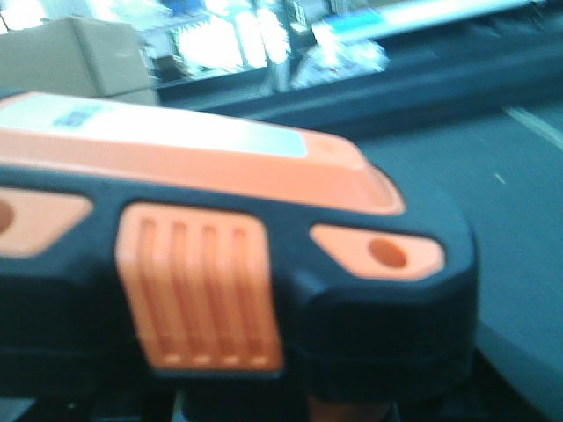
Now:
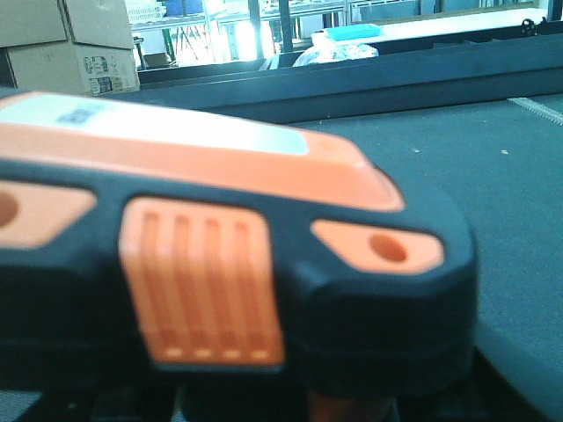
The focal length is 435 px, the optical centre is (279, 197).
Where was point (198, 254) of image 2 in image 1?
moved
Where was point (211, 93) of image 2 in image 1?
hidden
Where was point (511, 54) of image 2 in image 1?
[504, 71]
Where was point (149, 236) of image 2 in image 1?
moved
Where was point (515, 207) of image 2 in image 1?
[507, 238]
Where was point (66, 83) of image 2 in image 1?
hidden
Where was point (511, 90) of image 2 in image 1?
[507, 102]
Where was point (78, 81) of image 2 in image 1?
hidden
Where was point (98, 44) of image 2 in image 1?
[123, 91]
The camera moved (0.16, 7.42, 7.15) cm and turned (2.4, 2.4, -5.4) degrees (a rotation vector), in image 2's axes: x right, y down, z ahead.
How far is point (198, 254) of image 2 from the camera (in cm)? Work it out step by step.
Match in image 1: it moved, so can't triangulate
Depth by eye ≈ 6.0 cm
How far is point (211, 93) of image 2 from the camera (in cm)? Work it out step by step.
Match in image 1: hidden, so can't triangulate
Depth by eye ≈ 71.3 cm
